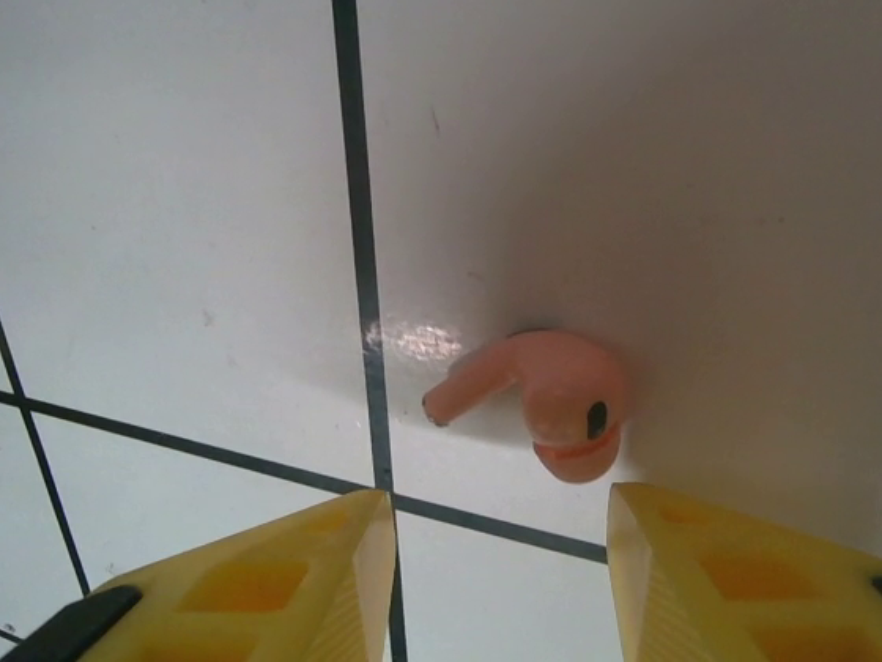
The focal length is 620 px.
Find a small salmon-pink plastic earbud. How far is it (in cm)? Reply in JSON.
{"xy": [556, 397], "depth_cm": 8.4}
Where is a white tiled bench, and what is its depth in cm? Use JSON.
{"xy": [170, 142], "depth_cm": 10.5}
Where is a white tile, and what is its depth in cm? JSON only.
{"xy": [737, 142], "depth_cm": 7.5}
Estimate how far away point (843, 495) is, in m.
0.087
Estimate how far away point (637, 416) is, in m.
0.093
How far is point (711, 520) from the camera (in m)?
0.076
